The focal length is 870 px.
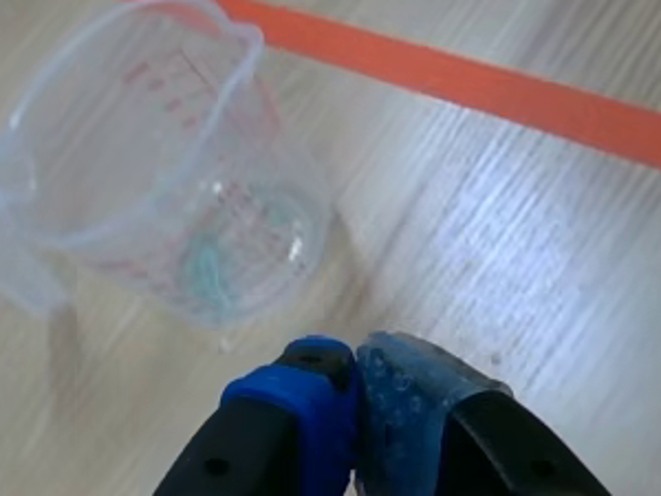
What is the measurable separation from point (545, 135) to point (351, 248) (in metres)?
0.08

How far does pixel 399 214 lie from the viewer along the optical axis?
1.034ft

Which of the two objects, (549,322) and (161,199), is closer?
(161,199)

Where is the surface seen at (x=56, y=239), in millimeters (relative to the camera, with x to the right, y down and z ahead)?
(-80, -2, 250)

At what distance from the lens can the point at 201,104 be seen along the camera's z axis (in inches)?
12.37

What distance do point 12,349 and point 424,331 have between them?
180 millimetres

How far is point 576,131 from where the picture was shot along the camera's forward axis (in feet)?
1.00

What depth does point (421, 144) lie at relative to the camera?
1.074ft

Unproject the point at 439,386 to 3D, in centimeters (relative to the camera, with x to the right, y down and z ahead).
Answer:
(1.2, 1.6, 9.7)

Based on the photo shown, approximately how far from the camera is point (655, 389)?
0.813ft

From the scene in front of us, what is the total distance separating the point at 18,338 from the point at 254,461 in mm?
304

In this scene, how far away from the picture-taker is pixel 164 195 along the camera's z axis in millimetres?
239

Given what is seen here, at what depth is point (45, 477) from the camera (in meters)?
0.32

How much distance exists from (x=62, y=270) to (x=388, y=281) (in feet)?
0.50

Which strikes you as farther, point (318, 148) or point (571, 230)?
point (318, 148)

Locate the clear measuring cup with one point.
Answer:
[159,166]

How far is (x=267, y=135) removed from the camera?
27.3cm

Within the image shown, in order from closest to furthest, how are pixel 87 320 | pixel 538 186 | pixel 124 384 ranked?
pixel 538 186
pixel 124 384
pixel 87 320
